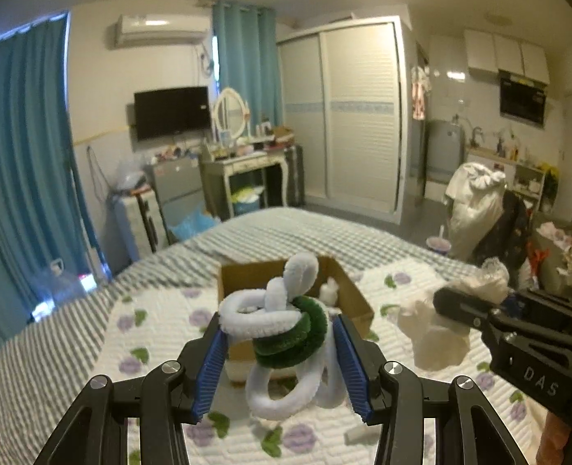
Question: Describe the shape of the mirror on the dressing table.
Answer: The mirror on the dressing table is oval.

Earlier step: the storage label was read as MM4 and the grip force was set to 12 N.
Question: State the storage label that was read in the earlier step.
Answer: The storage label was read as MM4.

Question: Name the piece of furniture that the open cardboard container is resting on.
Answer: The open cardboard container is resting on the bed.

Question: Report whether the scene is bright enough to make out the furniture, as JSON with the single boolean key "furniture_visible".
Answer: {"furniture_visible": true}

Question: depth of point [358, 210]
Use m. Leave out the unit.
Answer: 2.63

